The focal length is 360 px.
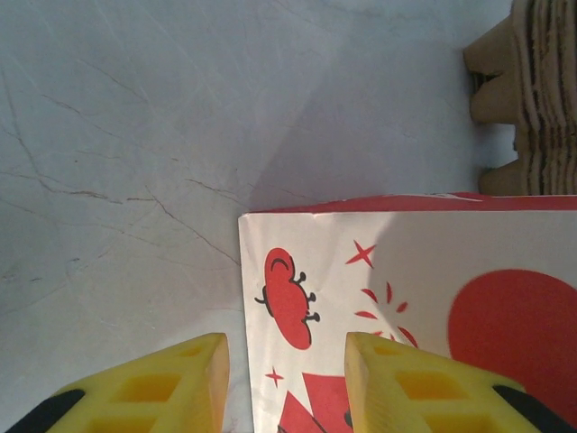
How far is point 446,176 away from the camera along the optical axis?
27.1 cm

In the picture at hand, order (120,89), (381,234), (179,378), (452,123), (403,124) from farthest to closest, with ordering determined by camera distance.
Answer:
(452,123) > (403,124) > (120,89) > (381,234) > (179,378)

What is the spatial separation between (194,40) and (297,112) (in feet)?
0.190

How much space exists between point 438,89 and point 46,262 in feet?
0.883

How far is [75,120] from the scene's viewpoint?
0.379 feet

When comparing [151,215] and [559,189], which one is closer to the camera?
[151,215]

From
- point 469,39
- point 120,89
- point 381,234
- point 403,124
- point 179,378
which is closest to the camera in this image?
point 179,378

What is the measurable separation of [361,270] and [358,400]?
0.117 feet

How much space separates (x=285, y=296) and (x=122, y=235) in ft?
0.206

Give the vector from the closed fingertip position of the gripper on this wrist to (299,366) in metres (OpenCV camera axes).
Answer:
(0.005, 0.020, 0.038)

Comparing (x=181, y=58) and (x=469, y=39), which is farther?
(x=469, y=39)

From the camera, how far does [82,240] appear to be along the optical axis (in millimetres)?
117

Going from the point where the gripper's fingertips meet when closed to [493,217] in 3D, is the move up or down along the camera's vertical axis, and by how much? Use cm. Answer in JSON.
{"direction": "up", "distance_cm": 3.5}

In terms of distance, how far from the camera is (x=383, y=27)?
22.2 centimetres

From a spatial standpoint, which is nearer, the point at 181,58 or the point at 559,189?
the point at 181,58

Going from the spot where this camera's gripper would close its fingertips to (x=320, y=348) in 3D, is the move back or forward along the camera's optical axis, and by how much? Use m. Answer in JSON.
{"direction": "forward", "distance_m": 0.028}

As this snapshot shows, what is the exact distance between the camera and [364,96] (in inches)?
8.23

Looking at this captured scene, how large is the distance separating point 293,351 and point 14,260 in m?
0.096

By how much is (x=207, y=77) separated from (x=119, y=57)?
34 millimetres

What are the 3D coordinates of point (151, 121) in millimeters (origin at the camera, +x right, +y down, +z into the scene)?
(-49, -36, 131)

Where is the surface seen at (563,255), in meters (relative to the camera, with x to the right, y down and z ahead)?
(0.053, 0.007, 0.066)

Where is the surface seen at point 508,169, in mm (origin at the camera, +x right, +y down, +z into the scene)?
(179, -39, 280)

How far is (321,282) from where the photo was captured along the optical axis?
11.7 centimetres

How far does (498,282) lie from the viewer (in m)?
0.075

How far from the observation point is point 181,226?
0.138 metres

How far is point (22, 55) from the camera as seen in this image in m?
0.107

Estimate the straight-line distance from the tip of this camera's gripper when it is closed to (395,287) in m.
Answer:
0.034
